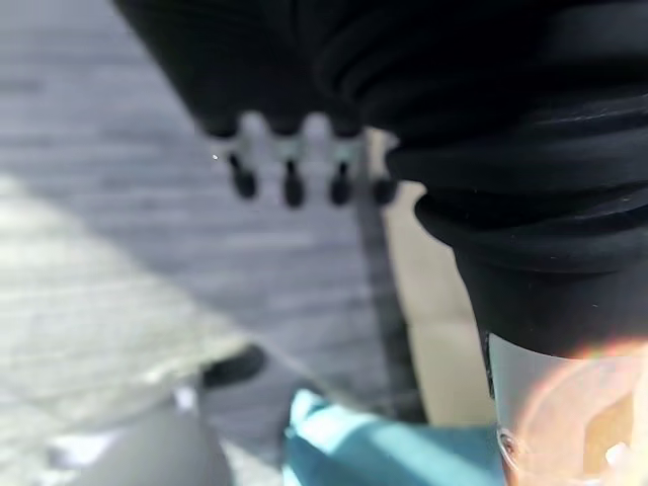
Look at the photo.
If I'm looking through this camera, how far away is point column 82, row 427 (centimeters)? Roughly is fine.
That's 51 cm.
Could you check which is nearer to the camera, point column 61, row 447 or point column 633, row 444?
Point column 633, row 444 is closer to the camera.
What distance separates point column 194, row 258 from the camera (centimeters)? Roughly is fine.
The depth is 61 cm.
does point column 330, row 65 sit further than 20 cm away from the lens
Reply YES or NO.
NO
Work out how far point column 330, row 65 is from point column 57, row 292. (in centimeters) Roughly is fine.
Estimated: 69 cm.
